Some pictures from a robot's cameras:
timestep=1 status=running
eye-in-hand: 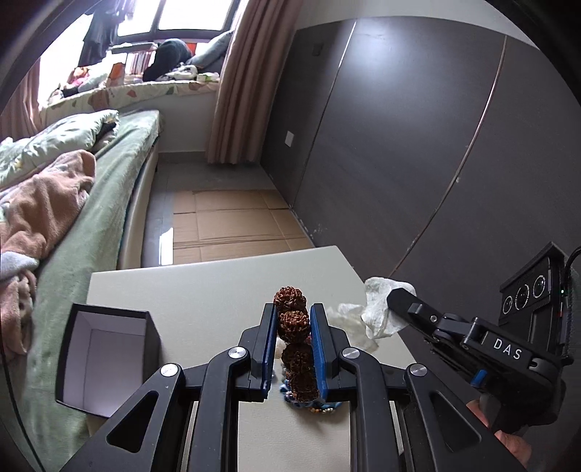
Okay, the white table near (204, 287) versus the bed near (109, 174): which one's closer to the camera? The white table.
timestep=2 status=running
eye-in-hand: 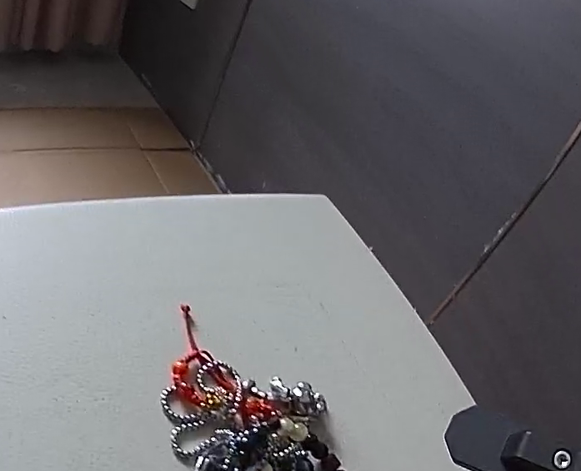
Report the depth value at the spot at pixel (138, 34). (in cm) 150 cm.
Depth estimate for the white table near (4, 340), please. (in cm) 19 cm.
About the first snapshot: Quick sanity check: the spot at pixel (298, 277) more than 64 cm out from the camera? No.
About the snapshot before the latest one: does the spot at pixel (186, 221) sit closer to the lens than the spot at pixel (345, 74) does No.
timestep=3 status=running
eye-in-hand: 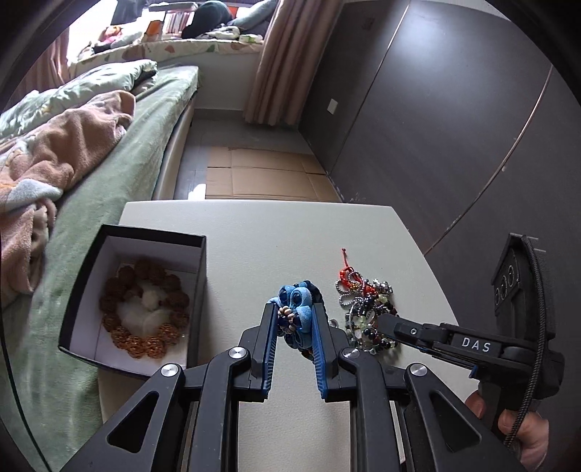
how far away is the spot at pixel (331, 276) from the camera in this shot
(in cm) 26 cm.
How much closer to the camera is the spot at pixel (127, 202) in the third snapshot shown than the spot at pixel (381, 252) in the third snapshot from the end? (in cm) 52 cm.
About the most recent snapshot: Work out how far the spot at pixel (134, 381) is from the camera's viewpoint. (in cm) 13 cm.
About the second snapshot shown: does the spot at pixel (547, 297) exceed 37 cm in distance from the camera Yes.
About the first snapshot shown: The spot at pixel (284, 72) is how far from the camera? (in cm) 120 cm.
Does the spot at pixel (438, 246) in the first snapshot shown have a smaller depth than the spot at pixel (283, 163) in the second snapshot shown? Yes.
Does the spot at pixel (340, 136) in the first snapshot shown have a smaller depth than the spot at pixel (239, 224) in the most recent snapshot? No.
